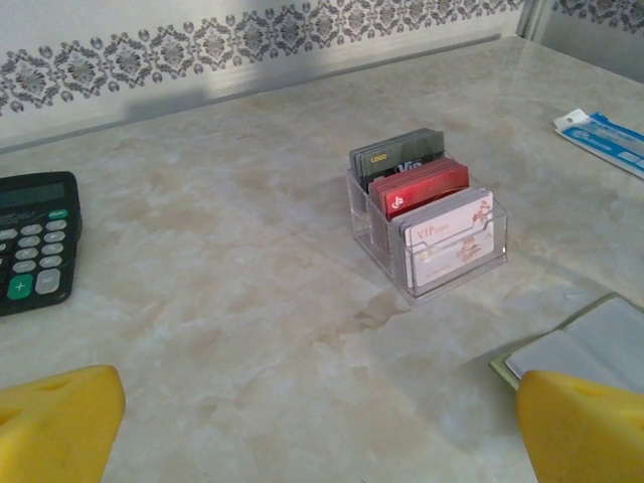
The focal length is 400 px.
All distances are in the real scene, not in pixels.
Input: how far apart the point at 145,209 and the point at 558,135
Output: Best guess: 51.0 centimeters.
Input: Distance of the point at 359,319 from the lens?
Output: It's 31.5 centimeters away.
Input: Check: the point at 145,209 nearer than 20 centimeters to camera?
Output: No
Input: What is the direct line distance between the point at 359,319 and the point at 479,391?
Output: About 9.9 centimeters.
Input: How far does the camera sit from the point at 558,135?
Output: Somewhere near 50.2 centimeters.
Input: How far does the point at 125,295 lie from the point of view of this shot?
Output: Looks like 33.7 centimeters.
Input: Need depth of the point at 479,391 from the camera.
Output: Around 27.1 centimeters.
